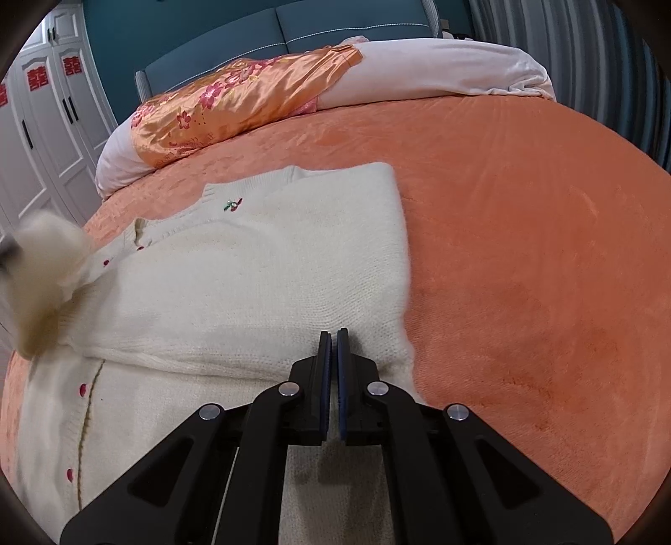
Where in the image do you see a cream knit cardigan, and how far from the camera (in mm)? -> [260, 268], 169 millimetres
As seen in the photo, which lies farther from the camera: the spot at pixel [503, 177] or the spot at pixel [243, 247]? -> Probably the spot at pixel [503, 177].
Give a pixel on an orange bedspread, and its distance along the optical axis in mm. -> [524, 234], 162 millimetres
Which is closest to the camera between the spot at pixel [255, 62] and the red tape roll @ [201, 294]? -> I can't answer that: there isn't a red tape roll in the photo.
